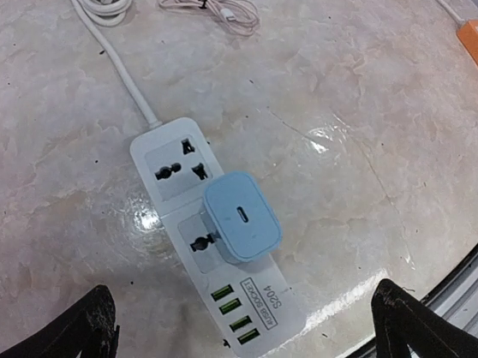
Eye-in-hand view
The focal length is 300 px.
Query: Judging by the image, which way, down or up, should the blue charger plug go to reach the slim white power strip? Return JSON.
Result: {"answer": "down"}
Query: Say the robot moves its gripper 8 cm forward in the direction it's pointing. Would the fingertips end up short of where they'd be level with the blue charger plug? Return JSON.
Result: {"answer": false}
